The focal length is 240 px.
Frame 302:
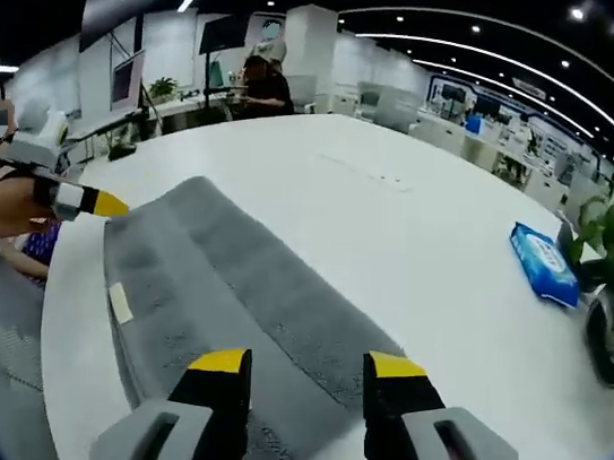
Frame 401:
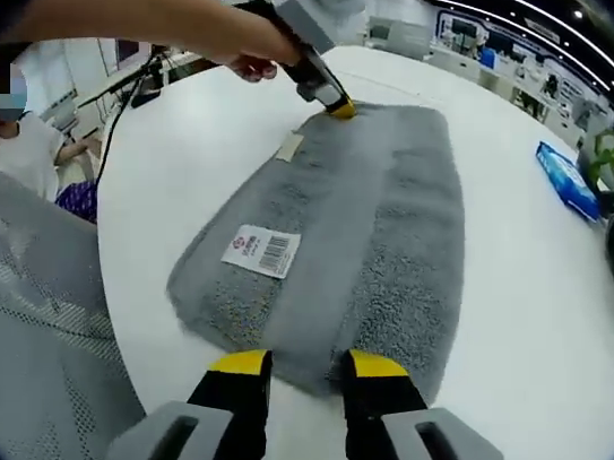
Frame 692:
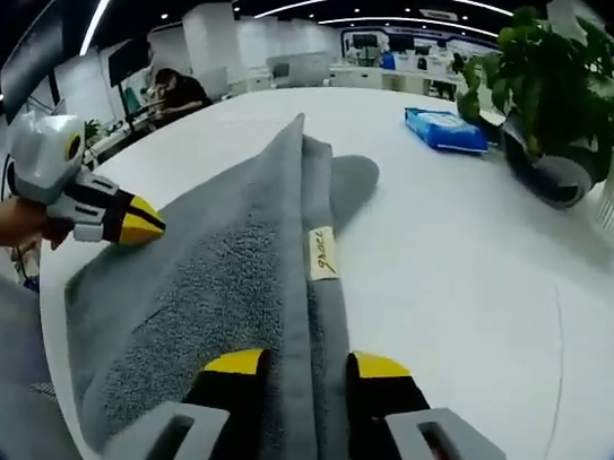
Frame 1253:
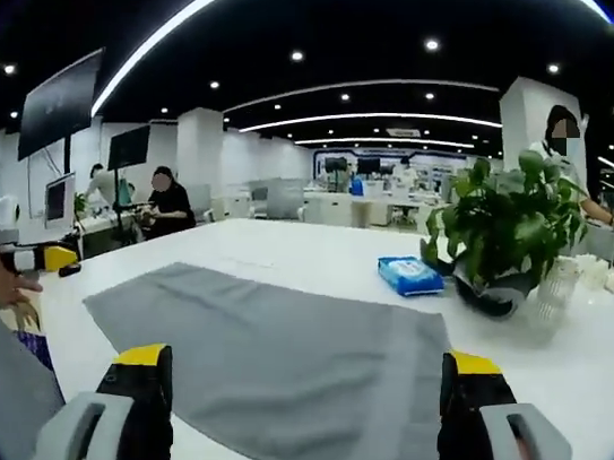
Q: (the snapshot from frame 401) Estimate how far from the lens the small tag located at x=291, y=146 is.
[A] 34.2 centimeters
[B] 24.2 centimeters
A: B
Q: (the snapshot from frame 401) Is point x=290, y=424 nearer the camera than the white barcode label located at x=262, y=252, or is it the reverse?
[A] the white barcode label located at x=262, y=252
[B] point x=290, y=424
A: B
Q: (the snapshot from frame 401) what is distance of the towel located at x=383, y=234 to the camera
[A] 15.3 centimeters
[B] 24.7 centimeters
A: A
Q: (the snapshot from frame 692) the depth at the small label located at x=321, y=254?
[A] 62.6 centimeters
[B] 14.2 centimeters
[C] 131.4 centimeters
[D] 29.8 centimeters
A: B
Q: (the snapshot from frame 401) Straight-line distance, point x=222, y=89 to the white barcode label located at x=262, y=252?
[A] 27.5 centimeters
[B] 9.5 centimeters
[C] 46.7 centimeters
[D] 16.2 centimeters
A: C
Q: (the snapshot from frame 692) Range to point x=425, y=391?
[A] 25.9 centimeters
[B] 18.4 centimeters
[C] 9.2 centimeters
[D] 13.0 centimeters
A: C
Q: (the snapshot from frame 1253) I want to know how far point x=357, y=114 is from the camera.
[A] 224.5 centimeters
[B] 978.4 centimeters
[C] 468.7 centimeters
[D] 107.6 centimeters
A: C
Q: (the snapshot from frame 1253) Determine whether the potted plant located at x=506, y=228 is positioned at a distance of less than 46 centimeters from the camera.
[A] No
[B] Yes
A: B
